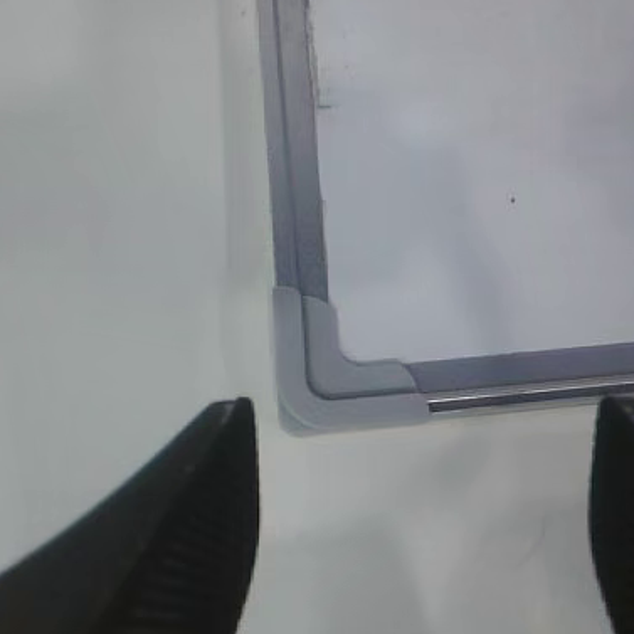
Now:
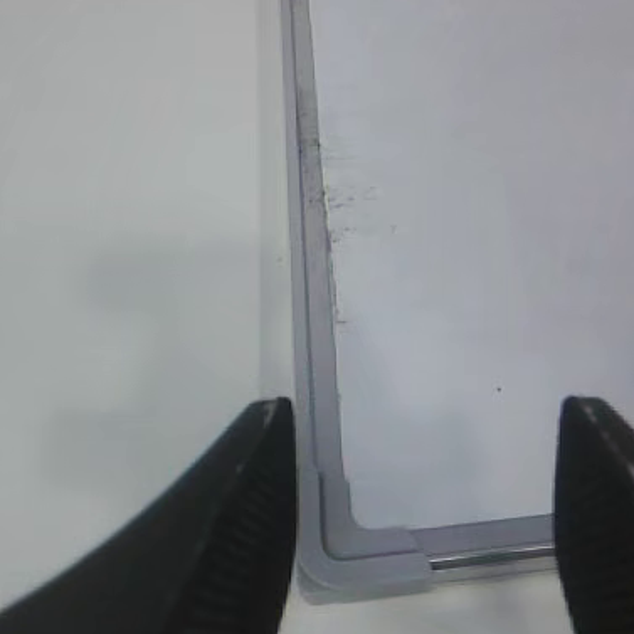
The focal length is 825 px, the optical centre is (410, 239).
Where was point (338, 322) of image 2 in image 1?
[321, 107]
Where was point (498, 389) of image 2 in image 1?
[511, 200]
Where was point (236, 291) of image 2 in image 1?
[190, 56]
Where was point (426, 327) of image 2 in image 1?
[427, 117]
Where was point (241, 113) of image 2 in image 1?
out of view
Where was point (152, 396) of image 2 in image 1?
[96, 190]
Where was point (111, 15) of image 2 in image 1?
out of view
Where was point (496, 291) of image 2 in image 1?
[515, 74]
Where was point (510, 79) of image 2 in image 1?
out of view
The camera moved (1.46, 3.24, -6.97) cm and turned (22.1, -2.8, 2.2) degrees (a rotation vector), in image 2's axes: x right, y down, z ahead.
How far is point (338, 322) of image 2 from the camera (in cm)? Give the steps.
Match in image 1: (321, 107)
Lens distortion: small
Corrected for the turn = (321, 107) rotated by (-22.1, 2.8, -2.2) degrees = (362, 432)
Shift in y = 432 − 322 = 110 px
Pixels from centre = 432 − 239 = 193 px
Depth = (focal length × move down − pixels from centre × move ahead) ÷ shift = (825 × 3.24 − 193 × (-6.97)) ÷ 110 = (2673 − (-1345.21)) ÷ 110 = 4018.21 ÷ 110 = 36.5 cm
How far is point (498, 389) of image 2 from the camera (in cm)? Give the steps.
Match in image 1: (511, 200)
Lens distortion: small
Corrected for the turn = (511, 200) rotated by (-22.1, 2.8, -2.2) degrees = (565, 525)
Shift in y = 525 − 389 = 136 px
Pixels from centre = 525 − 239 = 286 px
Depth = (focal length × move down − pixels from centre × move ahead) ÷ shift = (825 × 3.24 − 286 × (-6.97)) ÷ 136 = (2673 − (-1993.42)) ÷ 136 = 4666.42 ÷ 136 = 34.3 cm
